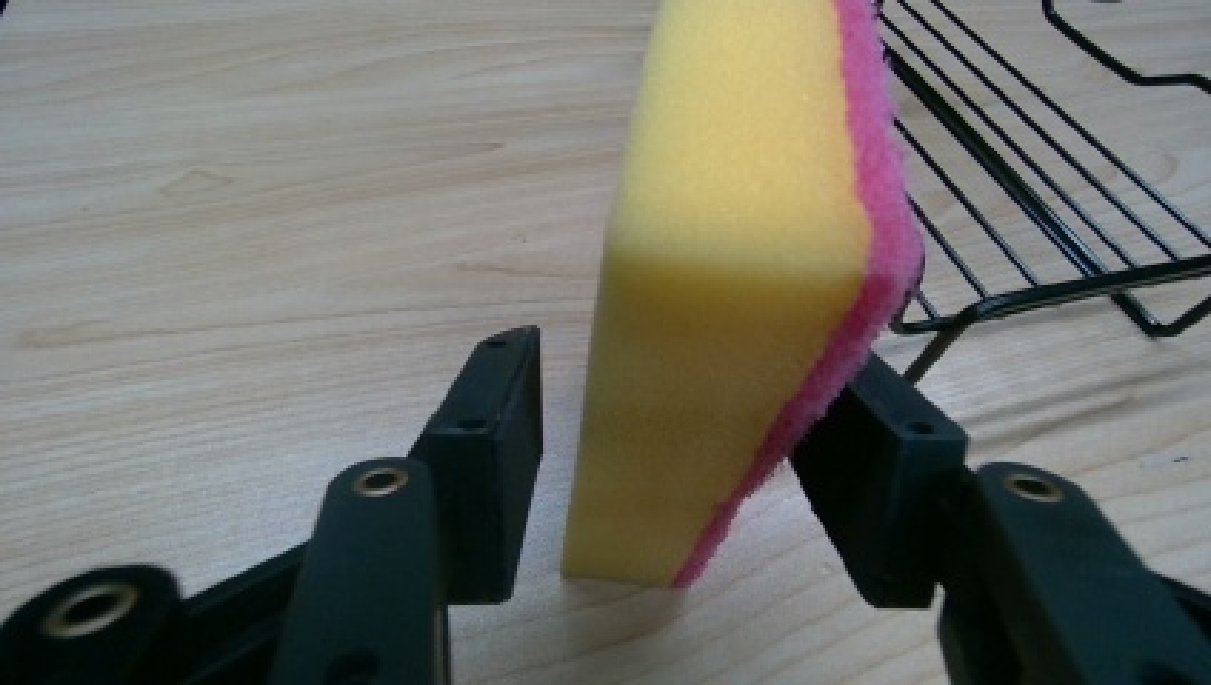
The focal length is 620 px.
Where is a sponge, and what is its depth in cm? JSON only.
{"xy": [764, 249], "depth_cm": 6.2}
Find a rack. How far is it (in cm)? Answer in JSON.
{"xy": [1052, 226], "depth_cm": 23.4}
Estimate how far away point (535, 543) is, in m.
0.148
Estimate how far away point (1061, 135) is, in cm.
27.1
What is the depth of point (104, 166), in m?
0.205
